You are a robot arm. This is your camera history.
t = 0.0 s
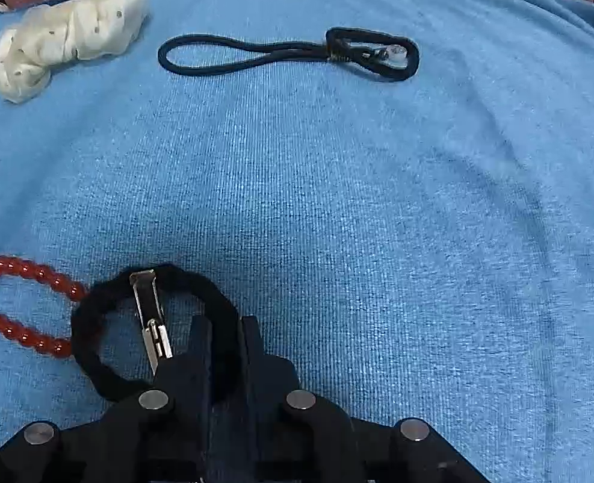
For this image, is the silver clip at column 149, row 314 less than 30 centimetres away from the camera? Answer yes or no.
Yes.

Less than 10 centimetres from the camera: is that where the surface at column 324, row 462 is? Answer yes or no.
Yes.

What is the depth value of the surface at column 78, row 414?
Roughly 10 centimetres.

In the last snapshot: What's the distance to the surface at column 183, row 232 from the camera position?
Roughly 13 centimetres.

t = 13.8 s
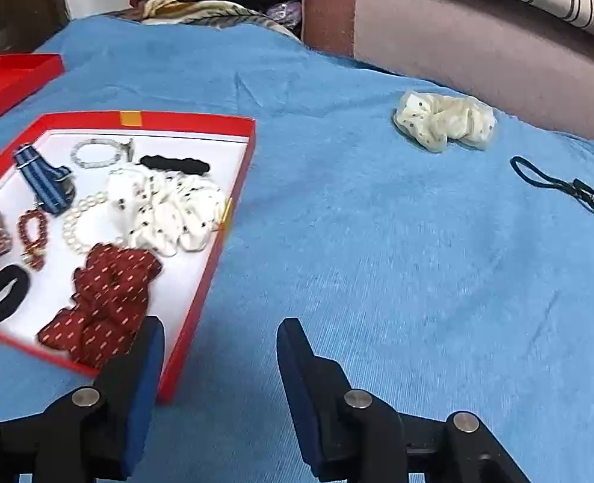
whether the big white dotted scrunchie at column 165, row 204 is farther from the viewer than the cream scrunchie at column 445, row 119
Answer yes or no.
No.

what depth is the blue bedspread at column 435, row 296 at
Roughly 25 centimetres.

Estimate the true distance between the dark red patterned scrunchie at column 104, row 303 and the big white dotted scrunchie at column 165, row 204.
Roughly 9 centimetres.

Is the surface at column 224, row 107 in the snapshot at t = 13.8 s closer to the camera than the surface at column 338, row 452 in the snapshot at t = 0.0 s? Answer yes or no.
No.

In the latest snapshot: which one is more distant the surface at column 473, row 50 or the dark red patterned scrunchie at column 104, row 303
The surface at column 473, row 50.

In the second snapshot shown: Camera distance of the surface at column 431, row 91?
Roughly 49 centimetres.

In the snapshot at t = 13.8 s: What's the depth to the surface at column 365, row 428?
Roughly 7 centimetres.

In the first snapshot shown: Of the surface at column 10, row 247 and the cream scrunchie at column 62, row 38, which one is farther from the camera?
The cream scrunchie at column 62, row 38.

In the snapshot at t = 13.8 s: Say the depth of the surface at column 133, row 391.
Roughly 8 centimetres.

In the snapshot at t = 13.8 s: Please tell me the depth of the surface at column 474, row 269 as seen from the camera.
Roughly 27 centimetres.

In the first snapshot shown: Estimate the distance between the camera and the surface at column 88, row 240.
Roughly 13 centimetres.

